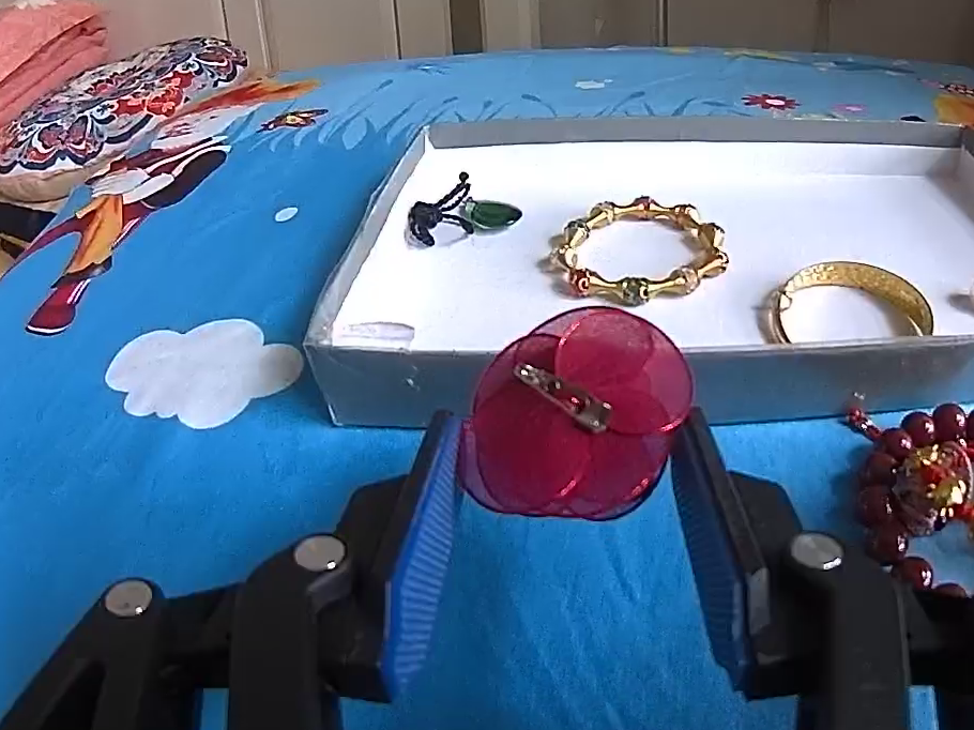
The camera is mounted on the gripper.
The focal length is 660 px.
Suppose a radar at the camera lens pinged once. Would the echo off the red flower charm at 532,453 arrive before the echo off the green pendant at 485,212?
yes
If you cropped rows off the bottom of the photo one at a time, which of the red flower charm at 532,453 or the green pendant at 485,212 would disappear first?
the red flower charm
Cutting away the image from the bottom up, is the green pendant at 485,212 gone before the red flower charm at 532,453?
no
